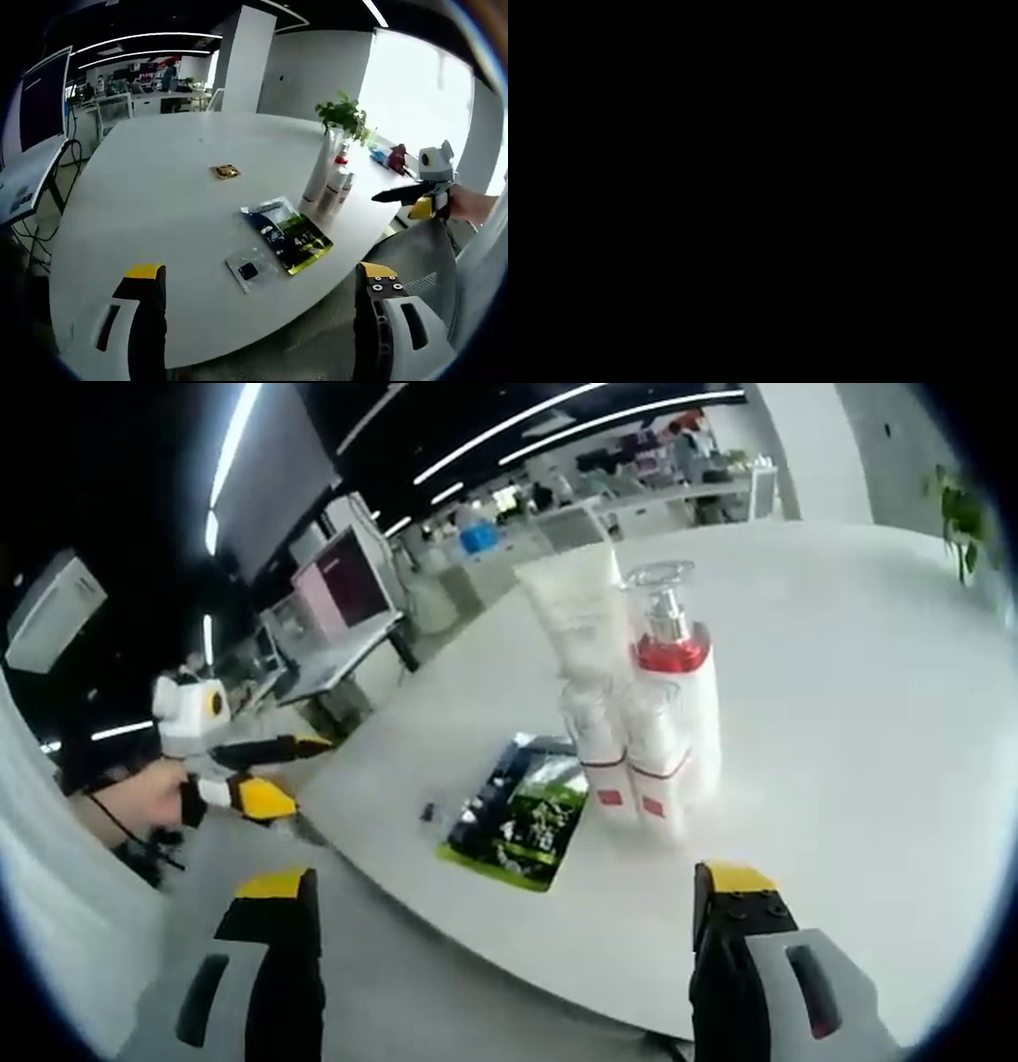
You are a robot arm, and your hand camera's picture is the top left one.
- Give the depth of the tall white tube at (321, 168) relative to the camera. Measure in cm. Roughly is fine.
= 30
- Give the depth of pixel (210, 110) relative to the camera. Measure in cm. Roughly is fine.
= 182
- Give the depth of the table at (365, 218) relative to the camera. Measure in cm. Roughly is fine.
= 38
- Give the depth of the potted plant at (345, 118) relative to the camera. Measure in cm. Roughly is fine.
= 89
- Give the depth of pixel (129, 204) relative to the camera. Measure in cm. Roughly is fine.
= 27
